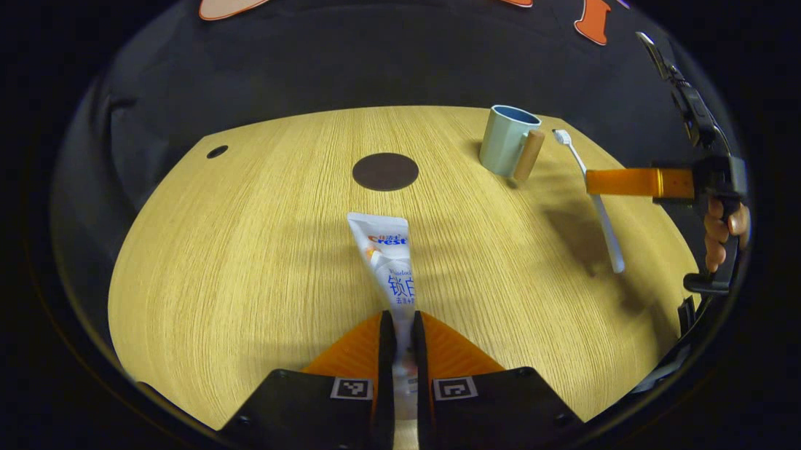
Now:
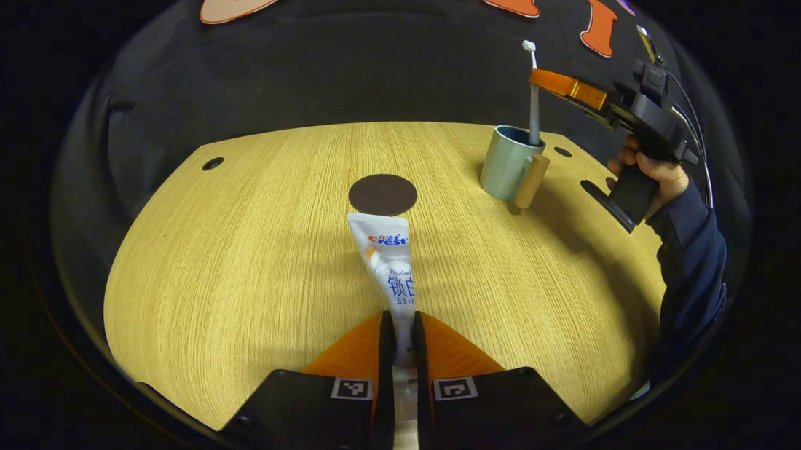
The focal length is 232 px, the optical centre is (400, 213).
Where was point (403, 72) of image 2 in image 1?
[401, 58]
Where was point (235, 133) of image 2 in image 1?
[239, 122]
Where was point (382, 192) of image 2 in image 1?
[385, 170]
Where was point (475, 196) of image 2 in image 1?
[474, 171]
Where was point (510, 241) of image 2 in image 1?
[511, 212]
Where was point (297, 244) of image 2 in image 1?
[303, 218]
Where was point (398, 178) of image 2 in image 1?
[400, 156]
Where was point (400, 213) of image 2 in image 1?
[402, 187]
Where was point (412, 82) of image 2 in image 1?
[410, 68]
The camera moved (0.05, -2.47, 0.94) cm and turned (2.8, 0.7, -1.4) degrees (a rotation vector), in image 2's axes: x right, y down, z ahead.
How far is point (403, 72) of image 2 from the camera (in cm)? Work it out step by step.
Same point in image 1: (401, 58)
Lens distortion: too large to triangulate
Depth by eye ≈ 48.1 cm
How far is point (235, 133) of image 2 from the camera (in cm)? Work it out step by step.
Same point in image 1: (239, 122)
Lens distortion: too large to triangulate
Depth by eye ≈ 51.4 cm
